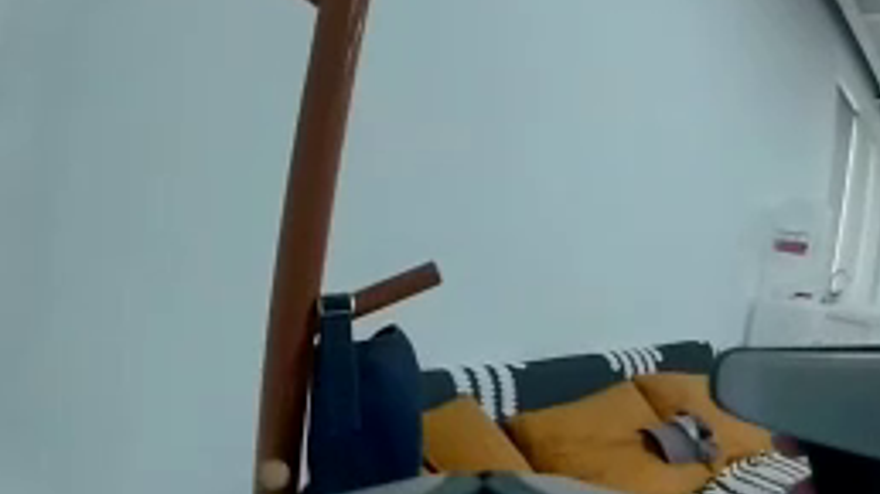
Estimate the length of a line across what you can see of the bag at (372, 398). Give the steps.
Real size ≈ 6.4 cm
Edges: (313, 396), (418, 401)
Size in the image = sqrt((418 - 313)^2 + (401 - 396)^2) = 105 px
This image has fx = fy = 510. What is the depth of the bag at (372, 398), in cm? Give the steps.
Depth = focal length * real size / size in the image = 510 * 6.4 / 105 = 31.1 cm
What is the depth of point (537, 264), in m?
1.19
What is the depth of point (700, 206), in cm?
167.8
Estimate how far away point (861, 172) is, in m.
3.39
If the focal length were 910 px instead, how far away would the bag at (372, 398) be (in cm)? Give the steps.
Depth = focal length * real size / size in the image = 910 * 6.4 / 105 = 55.5 cm
